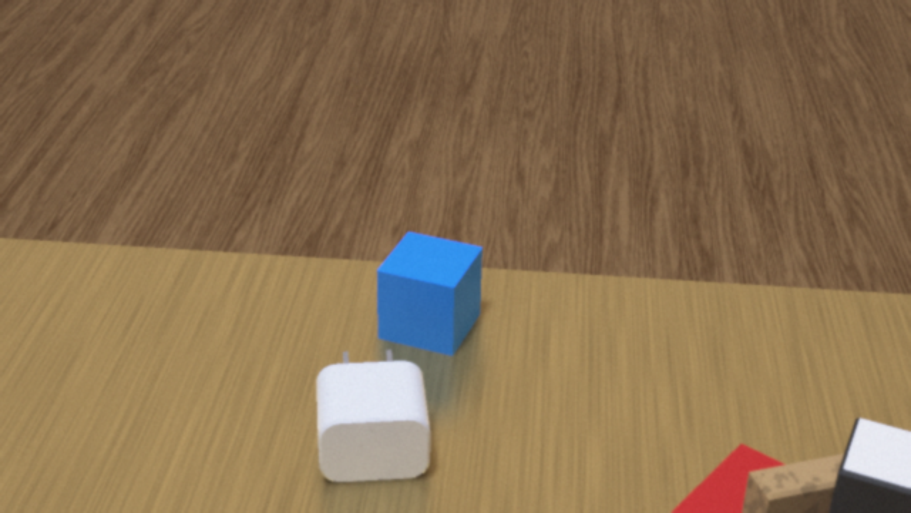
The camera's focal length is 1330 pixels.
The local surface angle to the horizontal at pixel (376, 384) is 0 deg.
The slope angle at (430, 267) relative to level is 0 deg.
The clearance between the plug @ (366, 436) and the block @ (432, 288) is 0.022 metres.
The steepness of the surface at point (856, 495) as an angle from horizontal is 90 deg.
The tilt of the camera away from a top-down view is 58 deg.
